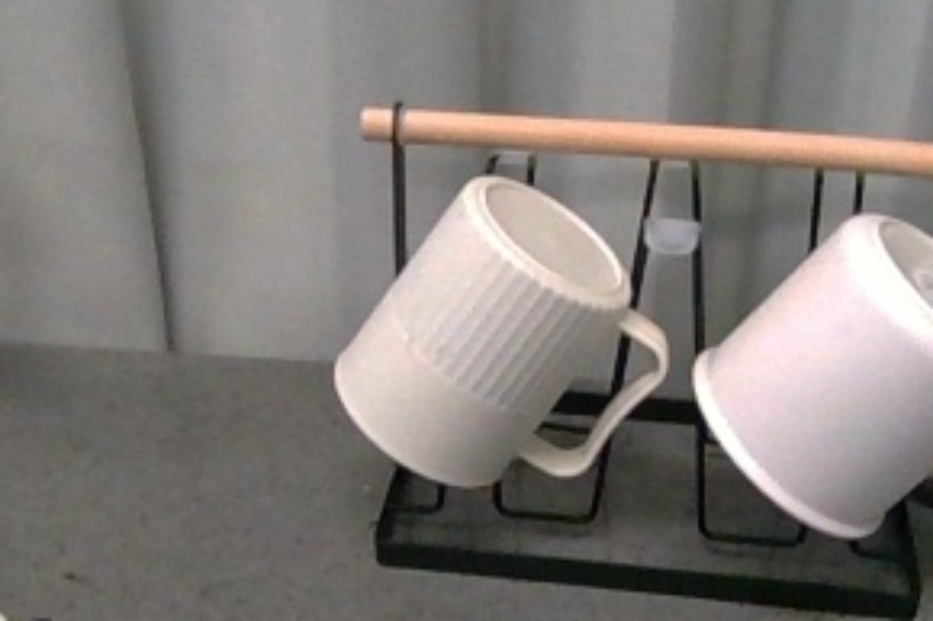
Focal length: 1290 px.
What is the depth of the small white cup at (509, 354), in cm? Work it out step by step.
Real size ≈ 11.2 cm
Edges: (421, 472), (597, 238)
Size in pixels = √((597 - 421)² + (472 - 238)²) = 293 px
Distance from the camera = focal length · real size / size in pixels = 1290 · 11.2 / 293 = 49.3 cm
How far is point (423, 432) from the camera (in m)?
0.484
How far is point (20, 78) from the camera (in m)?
0.618
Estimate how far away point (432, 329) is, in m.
0.471
